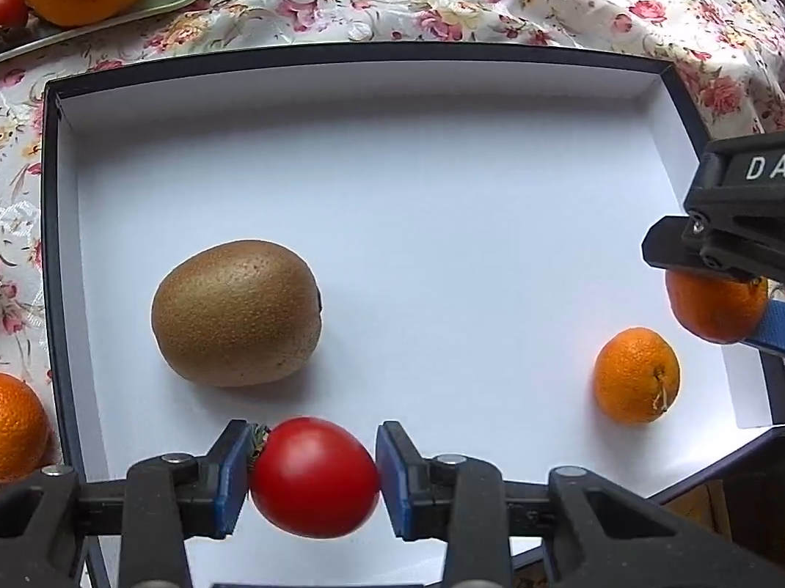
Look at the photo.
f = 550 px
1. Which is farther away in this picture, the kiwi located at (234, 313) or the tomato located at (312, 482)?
The kiwi sits farther back.
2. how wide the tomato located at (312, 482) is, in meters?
Probably around 0.032 meters.
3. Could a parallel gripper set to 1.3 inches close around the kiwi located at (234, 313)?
No.
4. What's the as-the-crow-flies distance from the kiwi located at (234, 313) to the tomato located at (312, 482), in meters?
Roughly 0.064 meters in a straight line.
